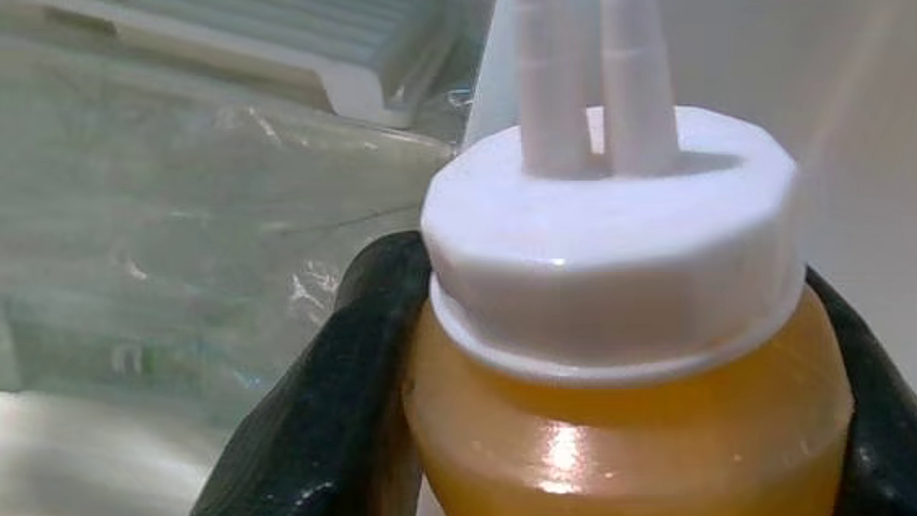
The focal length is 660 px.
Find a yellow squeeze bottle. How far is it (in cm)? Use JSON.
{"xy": [627, 397], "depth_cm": 5.5}
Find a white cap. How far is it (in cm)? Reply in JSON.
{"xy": [616, 254], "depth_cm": 5.2}
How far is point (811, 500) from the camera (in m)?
0.058
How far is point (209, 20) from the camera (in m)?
0.287
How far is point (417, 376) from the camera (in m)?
0.065
